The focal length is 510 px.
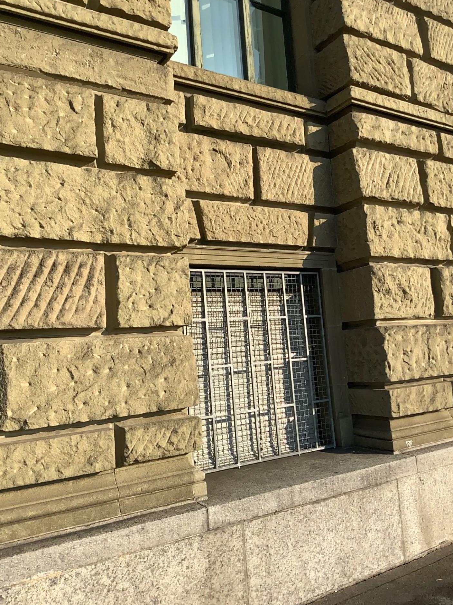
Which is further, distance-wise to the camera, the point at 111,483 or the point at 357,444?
the point at 357,444

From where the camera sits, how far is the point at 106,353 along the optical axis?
2903 millimetres

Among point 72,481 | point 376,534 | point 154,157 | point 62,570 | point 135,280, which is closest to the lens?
point 62,570

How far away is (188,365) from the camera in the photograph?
10.4 ft

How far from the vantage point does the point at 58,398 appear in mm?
2742

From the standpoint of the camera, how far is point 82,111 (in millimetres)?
3066

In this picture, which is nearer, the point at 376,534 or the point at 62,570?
the point at 62,570

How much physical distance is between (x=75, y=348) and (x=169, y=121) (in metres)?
1.63

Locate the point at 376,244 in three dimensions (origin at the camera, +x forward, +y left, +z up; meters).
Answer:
(4.30, -1.26, 0.49)

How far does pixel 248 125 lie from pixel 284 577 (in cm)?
326

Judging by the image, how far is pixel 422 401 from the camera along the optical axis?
429 cm

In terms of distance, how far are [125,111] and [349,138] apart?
2082mm

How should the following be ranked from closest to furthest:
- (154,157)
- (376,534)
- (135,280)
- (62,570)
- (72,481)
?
(62,570)
(72,481)
(135,280)
(154,157)
(376,534)

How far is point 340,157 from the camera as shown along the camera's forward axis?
14.5 feet

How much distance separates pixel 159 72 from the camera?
3413mm

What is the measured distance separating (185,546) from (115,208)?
1.99 metres

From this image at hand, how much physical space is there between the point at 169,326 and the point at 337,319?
189cm

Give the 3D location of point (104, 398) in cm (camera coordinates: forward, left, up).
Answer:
(288, 69, -54)

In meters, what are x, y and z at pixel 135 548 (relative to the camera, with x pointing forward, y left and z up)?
(2.74, 0.48, -1.30)

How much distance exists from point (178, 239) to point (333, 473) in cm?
196

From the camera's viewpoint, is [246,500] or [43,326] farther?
[246,500]

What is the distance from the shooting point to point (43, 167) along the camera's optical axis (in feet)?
9.40

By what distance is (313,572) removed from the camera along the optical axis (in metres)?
3.31
